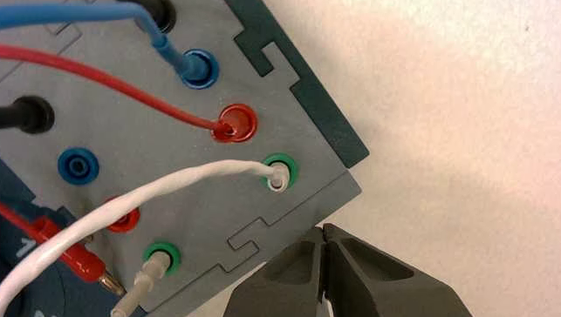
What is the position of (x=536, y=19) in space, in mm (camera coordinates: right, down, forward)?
(135, -74, 192)

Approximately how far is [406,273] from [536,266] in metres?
0.180

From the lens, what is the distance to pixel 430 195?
21.4 cm

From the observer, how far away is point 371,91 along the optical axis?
20.4 cm

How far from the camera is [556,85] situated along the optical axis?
0.648ft

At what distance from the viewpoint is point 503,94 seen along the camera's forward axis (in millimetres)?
200

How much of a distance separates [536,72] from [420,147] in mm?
73

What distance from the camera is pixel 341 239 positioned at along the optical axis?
0.117m

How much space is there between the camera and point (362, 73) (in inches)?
7.98

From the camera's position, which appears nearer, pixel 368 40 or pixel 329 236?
pixel 329 236

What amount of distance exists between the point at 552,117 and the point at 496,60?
46 millimetres

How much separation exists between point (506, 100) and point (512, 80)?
1.1 cm

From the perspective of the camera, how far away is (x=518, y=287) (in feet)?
0.717

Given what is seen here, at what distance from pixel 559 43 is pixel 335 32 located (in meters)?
0.120

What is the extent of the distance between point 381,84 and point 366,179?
2.15 inches

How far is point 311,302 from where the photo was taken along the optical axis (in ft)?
0.252

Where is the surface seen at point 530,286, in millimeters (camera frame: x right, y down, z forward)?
(155, 80, 218)

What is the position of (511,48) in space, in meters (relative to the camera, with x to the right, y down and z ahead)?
(0.124, -0.059, 0.196)

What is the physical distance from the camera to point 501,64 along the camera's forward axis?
19.7 cm
